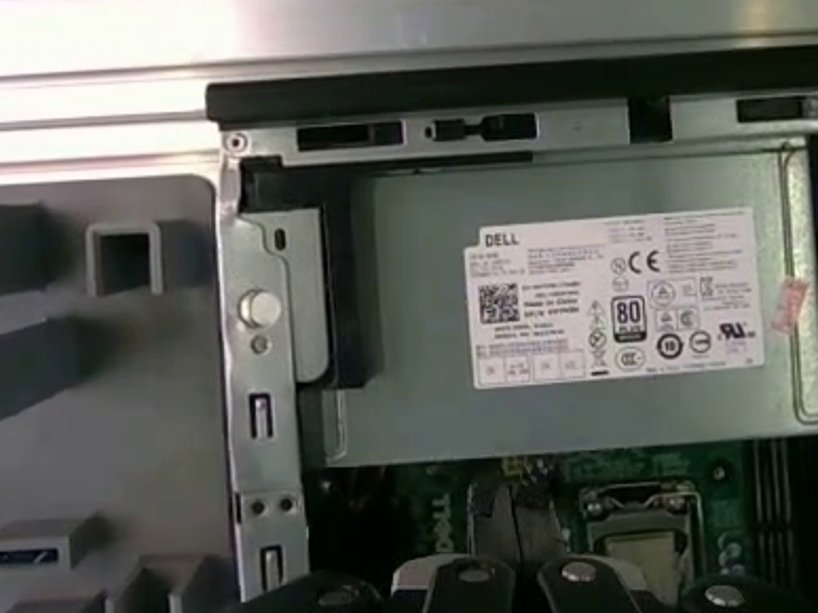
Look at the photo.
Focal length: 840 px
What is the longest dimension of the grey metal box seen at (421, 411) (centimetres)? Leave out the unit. 11.6
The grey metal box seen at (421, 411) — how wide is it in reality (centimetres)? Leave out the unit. 7.6
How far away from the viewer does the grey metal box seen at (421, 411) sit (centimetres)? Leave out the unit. 21.9
